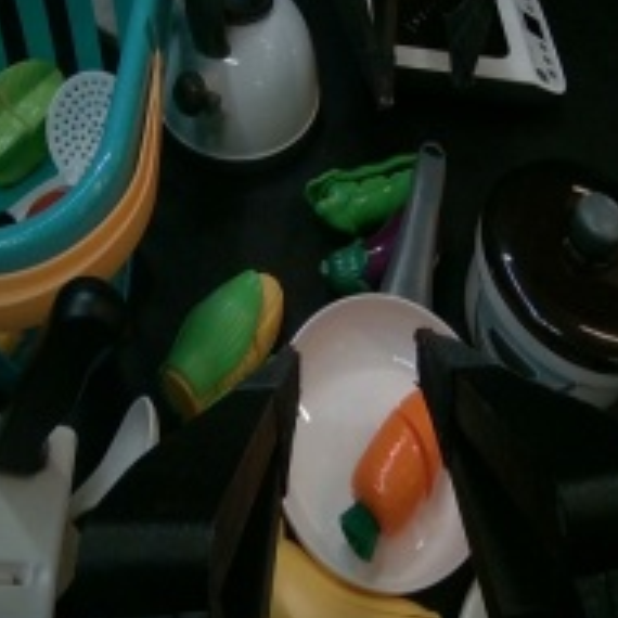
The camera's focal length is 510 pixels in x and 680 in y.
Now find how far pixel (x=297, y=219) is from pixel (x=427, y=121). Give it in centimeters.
13.9 centimeters

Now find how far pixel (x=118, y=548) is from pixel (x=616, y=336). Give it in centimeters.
24.6 centimeters

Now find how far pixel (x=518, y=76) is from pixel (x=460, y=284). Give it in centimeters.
15.7 centimeters

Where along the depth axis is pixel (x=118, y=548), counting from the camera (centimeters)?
7.3 centimeters

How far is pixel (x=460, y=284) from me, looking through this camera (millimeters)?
339 millimeters

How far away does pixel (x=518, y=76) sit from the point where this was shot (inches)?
15.6 inches

